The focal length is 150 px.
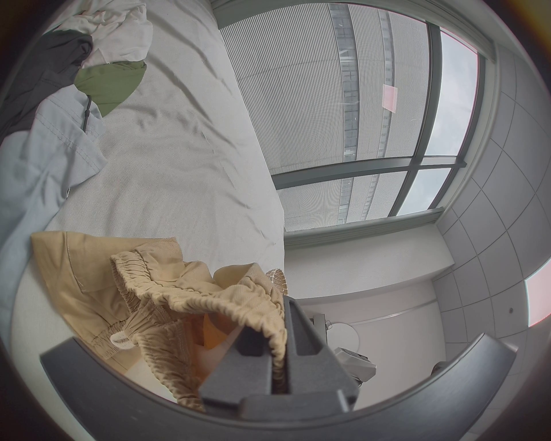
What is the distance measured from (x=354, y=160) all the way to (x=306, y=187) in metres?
0.57

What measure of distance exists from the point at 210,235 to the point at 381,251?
229.5 cm

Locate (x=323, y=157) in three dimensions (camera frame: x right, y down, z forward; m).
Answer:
(0.475, -0.614, 1.340)

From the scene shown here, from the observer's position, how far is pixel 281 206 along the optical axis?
1596 mm

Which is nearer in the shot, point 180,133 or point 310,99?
point 180,133

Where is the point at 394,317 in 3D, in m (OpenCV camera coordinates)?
(1.986, 1.599, 1.764)

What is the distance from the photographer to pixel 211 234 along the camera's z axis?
1.244 feet

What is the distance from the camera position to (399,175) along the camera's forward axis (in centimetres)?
138.2

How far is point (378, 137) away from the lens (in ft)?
3.65

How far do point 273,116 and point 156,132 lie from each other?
1.07 m

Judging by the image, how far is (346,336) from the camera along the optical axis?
1869mm

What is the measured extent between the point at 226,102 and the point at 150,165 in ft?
1.75

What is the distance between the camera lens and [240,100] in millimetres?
746

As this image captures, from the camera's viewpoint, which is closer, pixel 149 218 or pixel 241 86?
pixel 149 218

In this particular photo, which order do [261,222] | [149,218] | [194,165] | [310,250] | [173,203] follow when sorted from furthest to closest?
[310,250]
[261,222]
[194,165]
[173,203]
[149,218]

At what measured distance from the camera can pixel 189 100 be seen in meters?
0.30

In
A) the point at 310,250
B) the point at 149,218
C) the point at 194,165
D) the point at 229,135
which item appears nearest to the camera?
the point at 149,218

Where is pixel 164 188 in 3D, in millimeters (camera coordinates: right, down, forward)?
(-214, -63, 244)

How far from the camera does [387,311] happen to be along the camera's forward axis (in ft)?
6.06

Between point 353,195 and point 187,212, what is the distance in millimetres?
1749

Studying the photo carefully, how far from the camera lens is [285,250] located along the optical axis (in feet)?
7.28

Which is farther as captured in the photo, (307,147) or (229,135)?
(307,147)

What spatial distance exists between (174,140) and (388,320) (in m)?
3.16
